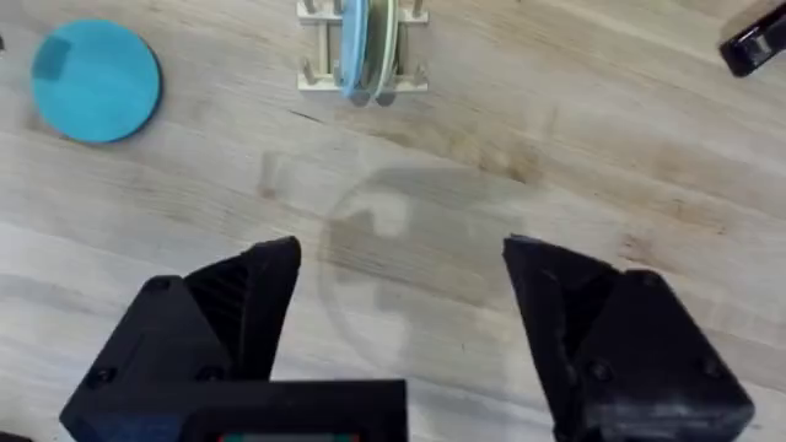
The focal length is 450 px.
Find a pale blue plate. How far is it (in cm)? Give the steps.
Pixel: (96, 75)
Opposite edges: (32, 81), (160, 81)
Span in the image = 160 − 32 = 128 px
True span ≈ 11.7 cm
Depth = focal length × true span ÷ span in the image = 450 × 11.7 ÷ 128 = 41.1 cm
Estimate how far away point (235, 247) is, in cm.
44.4
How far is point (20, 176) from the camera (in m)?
0.427
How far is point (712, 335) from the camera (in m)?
0.486
